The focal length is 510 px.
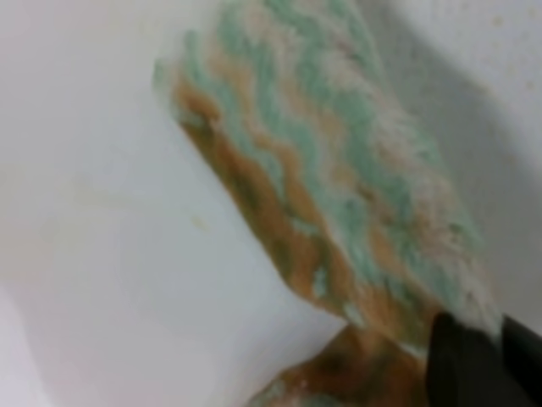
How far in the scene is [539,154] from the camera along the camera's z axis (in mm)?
131

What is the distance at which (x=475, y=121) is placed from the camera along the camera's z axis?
13.3 cm

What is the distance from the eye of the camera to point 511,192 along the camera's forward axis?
132mm

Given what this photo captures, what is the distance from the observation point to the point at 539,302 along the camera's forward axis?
0.431 ft

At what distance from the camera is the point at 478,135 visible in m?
0.133

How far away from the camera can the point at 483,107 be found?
0.132 metres

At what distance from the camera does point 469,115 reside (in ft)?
0.435

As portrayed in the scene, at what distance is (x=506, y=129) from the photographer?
13.2 cm
